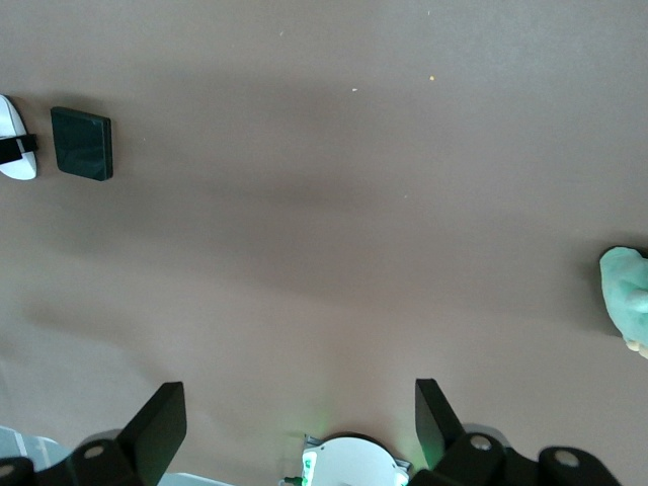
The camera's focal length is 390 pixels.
> How far does the hand need to go straight ahead to be even with the plush? Answer in a sentence.
Depth-wise, along the approach, the plush lies in front of the fingers by 26 centimeters.
> how far left-right is the plush relative to the hand
Answer in a sentence.
The side-to-side move that centers the gripper on the plush is 34 centimeters right.
